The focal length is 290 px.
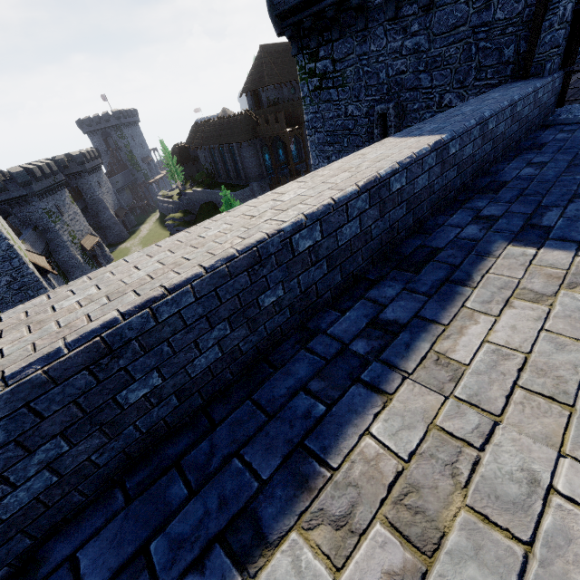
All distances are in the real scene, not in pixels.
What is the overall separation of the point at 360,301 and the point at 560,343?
1529 millimetres

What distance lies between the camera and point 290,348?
2.61m

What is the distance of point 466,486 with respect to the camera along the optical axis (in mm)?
1531

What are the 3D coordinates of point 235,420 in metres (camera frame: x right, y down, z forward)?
(-0.40, 0.94, 2.09)

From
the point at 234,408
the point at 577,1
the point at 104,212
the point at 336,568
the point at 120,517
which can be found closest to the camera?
the point at 336,568

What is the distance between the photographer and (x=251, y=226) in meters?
2.43

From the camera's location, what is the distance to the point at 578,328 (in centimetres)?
217

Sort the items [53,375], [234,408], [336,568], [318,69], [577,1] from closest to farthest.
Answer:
1. [336,568]
2. [53,375]
3. [234,408]
4. [577,1]
5. [318,69]

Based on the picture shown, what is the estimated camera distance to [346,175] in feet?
10.4

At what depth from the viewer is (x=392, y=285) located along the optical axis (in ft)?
10.0

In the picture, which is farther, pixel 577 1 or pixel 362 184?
pixel 577 1

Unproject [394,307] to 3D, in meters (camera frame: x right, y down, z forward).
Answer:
(1.00, 0.17, 2.78)

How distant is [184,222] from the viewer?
5441 centimetres

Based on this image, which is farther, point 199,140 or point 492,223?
point 199,140

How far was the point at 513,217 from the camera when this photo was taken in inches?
146

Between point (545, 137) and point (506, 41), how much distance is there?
2.99 metres

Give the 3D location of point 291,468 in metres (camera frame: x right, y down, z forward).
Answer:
(0.01, 1.09, 1.77)

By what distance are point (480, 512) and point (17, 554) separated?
8.13 feet

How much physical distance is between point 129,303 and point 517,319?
2887 millimetres

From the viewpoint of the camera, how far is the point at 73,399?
62.2 inches

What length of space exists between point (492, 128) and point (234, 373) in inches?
225

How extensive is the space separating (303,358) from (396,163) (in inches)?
93.1
